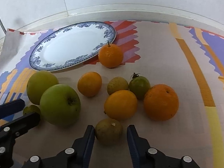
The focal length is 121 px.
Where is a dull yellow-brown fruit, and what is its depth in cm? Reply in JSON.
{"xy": [108, 131], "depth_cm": 11.2}
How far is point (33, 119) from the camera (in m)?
0.12
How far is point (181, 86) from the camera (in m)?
0.16
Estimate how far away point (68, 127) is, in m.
0.14
